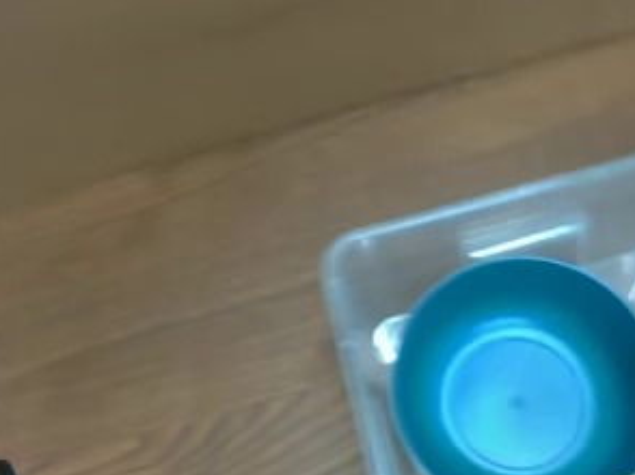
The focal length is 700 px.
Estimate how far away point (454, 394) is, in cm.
50.6
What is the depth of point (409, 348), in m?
0.47
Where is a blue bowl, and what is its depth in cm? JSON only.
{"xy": [525, 370], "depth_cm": 50.8}
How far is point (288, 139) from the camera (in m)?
0.66
